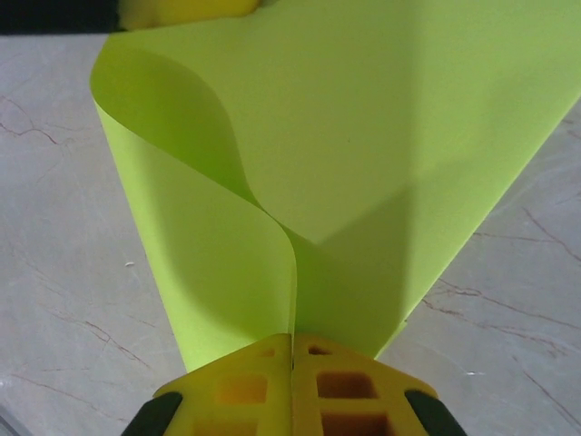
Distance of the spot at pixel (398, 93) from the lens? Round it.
It's roughly 3 inches from the lens.
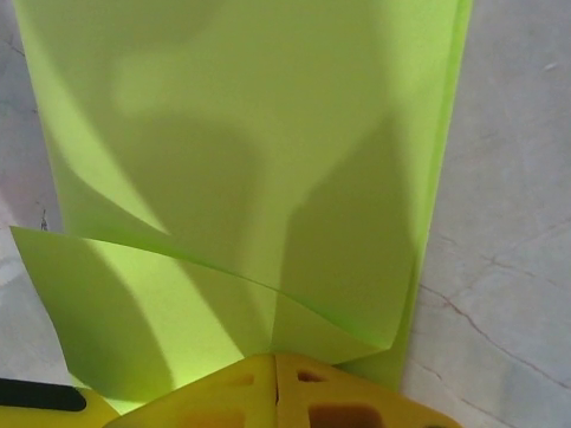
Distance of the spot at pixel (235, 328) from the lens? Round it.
It's roughly 4 inches from the lens.
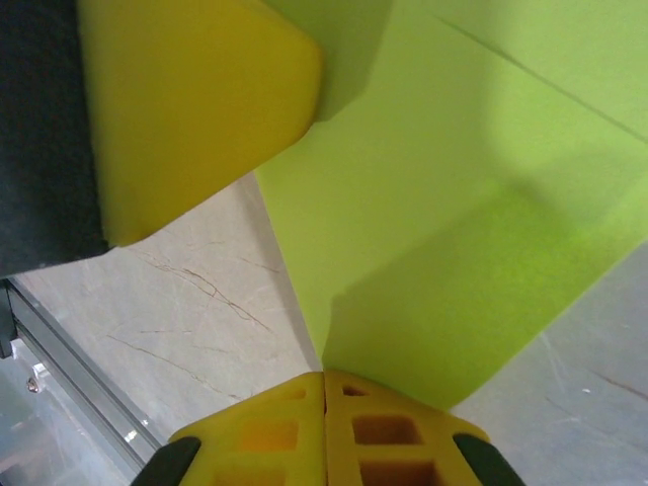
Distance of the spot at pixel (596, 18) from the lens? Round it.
It's roughly 2 inches from the lens.
